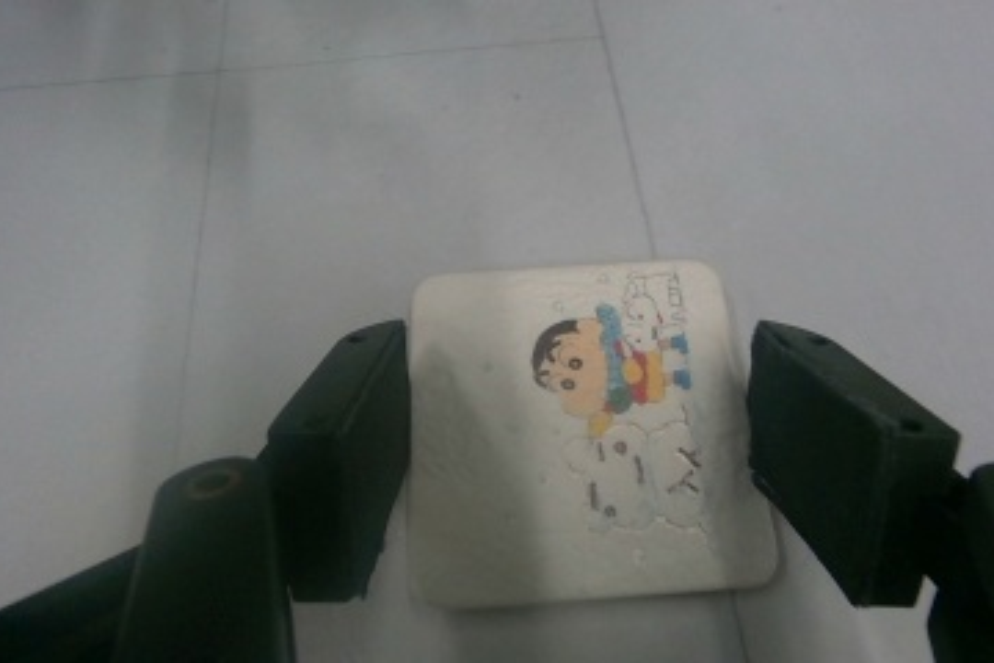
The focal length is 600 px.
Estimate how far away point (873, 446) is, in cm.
6.6
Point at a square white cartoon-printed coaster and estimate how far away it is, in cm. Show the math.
Location: (586, 498)
Opposite edges: (573, 269), (595, 597)
Apparent size = √((595 - 573)² + (597 - 269)²) = 329 px
Physical size ≈ 5.8 cm
Distance = focal length × physical size / apparent size = 600 × 5.8 / 329 = 10.6 cm
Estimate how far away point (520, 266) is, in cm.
12.2
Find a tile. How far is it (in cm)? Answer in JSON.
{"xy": [73, 161], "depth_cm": 13.2}
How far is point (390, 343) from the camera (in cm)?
8.7
